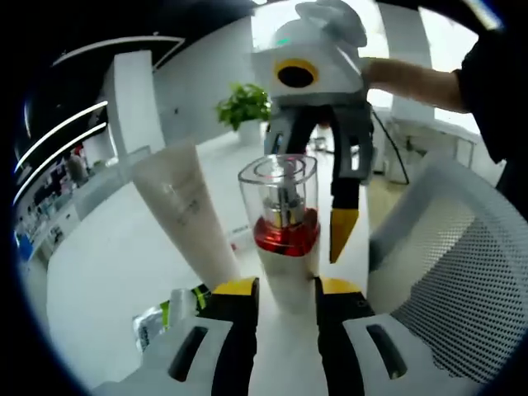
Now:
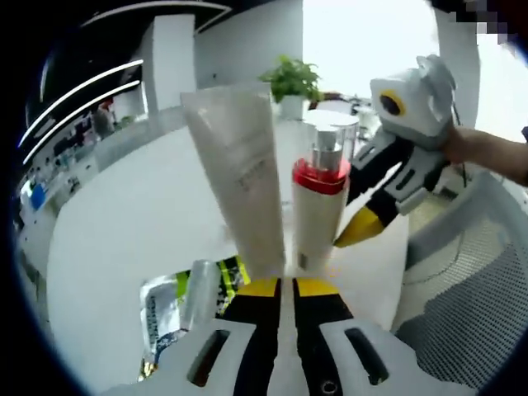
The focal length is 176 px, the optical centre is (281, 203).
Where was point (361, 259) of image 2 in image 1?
[322, 265]
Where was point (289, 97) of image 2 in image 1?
[245, 123]
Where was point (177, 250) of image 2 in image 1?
[159, 284]
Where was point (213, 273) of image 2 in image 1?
[189, 298]
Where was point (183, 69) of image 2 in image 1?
[145, 108]
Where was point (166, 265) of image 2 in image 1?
[151, 299]
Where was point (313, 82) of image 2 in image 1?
[267, 104]
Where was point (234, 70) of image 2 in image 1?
[194, 102]
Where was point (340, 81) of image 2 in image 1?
hidden
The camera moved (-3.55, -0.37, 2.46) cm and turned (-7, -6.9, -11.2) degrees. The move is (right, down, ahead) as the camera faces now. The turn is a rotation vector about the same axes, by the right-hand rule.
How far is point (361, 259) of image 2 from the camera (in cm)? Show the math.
Same point in image 1: (322, 265)
Lens distortion: too large to triangulate
Depth by eye ≈ 20.1 cm
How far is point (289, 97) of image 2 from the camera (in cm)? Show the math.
Same point in image 1: (245, 123)
Lens distortion: too large to triangulate
Depth by eye ≈ 76.6 cm
